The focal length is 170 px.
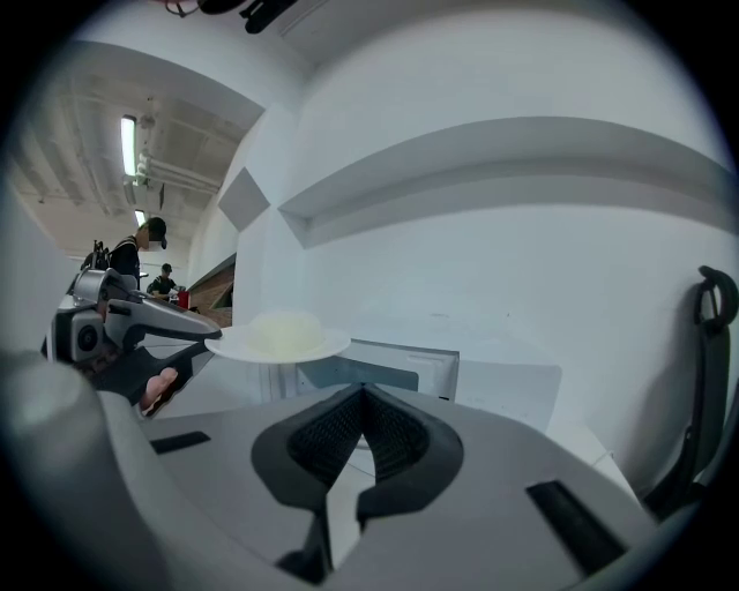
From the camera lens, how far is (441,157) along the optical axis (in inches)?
15.54

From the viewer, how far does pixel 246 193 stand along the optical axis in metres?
0.618

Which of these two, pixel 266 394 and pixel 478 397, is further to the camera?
pixel 266 394

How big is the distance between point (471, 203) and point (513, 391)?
0.479 m

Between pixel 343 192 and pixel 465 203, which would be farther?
pixel 343 192

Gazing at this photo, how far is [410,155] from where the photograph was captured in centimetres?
39.9

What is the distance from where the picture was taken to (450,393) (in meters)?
0.162

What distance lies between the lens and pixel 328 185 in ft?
1.749

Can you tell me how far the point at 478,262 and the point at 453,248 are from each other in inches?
3.02

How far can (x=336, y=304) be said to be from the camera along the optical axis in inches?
25.11

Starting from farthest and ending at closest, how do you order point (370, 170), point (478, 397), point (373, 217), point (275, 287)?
point (275, 287), point (373, 217), point (370, 170), point (478, 397)

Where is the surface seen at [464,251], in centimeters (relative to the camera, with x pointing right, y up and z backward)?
(25.2, 11.8, -42.2)

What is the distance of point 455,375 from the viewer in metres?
0.153

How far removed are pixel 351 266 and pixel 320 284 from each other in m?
0.167

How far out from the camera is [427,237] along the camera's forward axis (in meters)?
0.476

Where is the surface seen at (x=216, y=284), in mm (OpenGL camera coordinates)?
(-1923, 137, -1782)

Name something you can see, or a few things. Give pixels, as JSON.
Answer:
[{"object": "plate", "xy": [237, 343]}]

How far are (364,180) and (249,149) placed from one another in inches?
21.66
